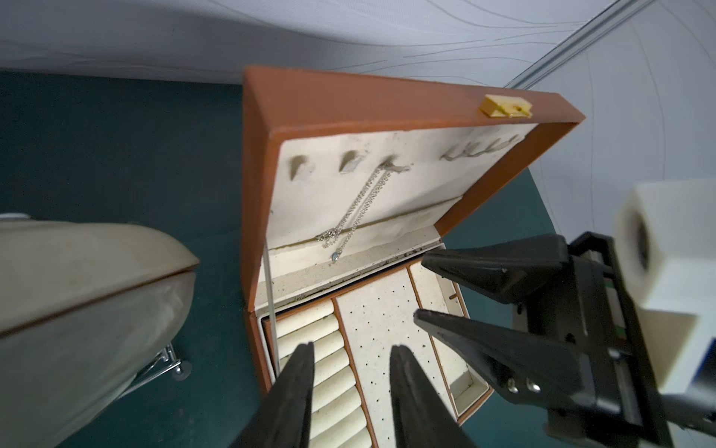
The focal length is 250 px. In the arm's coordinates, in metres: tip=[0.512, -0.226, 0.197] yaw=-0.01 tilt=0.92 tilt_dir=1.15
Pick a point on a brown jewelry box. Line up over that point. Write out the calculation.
Brown jewelry box: at (329, 125)
Spot straight below the gripper: (281, 336)
Offset right in the picture ≈ -0.028 m, after correcting for the viewing angle (in raw pixels, the point is right of the landing spot)
Offset up in the picture ≈ 0.063 m
Picture right, in the arm's axes = (cos(yaw), sin(yaw)) = (cos(-0.01), sin(-0.01)) = (1.000, -0.010)
Picture up, in the arm's axes = (-sin(yaw), cos(yaw)) = (0.010, 1.000)
Move = offset right × picture right + offset up × picture up = -0.028 × (1.000, -0.010) + 0.063 × (0.010, 1.000) = (-0.027, 0.063) m
New position = tip + move = (0.512, -0.226) + (-0.027, 0.063) = (0.485, -0.163) m
Length of the move = √((-0.027)² + 0.063²) = 0.069 m
Lined up before moving (within 0.02 m)? 0.069 ≥ 0.02, so no
